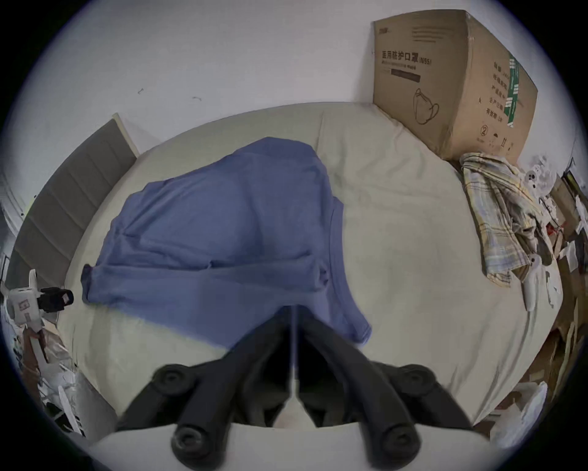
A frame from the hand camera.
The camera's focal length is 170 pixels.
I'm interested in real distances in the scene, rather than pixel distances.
What's the as-the-crow-flies distance from pixel column 315, row 269 to pixel column 271, row 117? Answer in a sentence.
I'd say 675 millimeters.
Along the viewing direction, how far away is pixel column 386, row 155? Tell me briefly.
361 millimeters or so.
Work out how far pixel column 370, row 234 is from the camera's viewpoint. Answer in a sentence.
The camera is 243 millimeters from pixel column 370, row 234.
Is pixel column 232, row 196 nearer the camera than pixel column 271, row 117, or is it the reverse? Answer in a sentence.
Pixel column 232, row 196 is nearer the lens.
What's the camera depth reading for pixel column 315, row 269? Answer in a sentence.
Pixel column 315, row 269 sits about 205 millimeters away.
